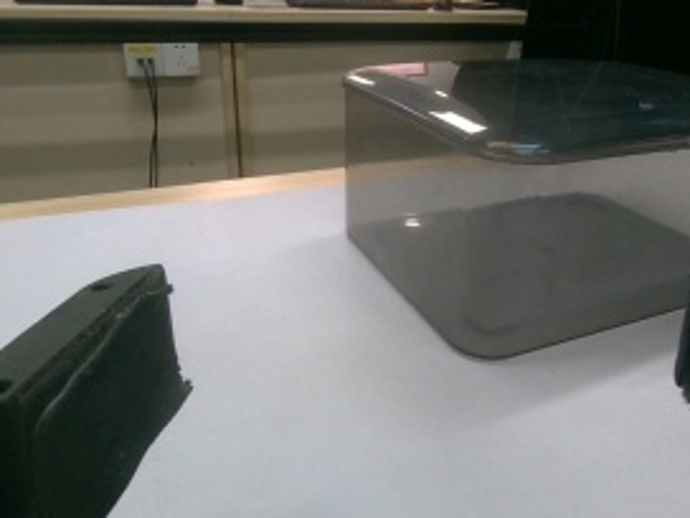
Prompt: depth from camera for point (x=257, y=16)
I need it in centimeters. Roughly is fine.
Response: 107 cm

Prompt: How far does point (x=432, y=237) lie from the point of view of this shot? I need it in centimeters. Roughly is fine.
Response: 25 cm

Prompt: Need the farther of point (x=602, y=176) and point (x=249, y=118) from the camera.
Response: Point (x=249, y=118)

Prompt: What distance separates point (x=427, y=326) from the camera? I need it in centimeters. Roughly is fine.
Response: 27 cm

